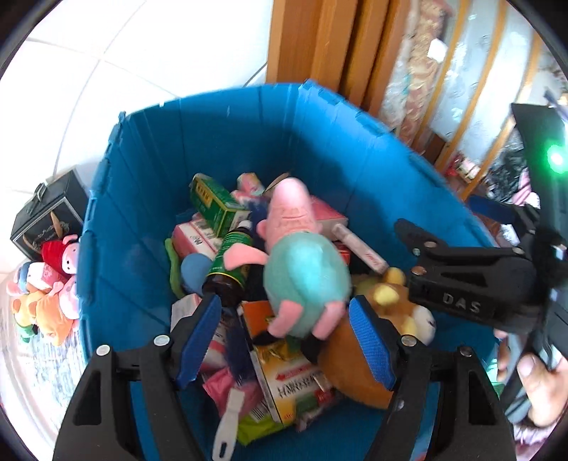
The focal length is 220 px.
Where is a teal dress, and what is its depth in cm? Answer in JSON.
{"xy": [306, 271], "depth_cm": 18.7}
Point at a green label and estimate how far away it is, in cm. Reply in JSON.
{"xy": [239, 274], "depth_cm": 25.2}
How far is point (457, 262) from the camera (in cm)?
9.2
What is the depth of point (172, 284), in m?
0.308
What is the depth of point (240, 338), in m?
0.232
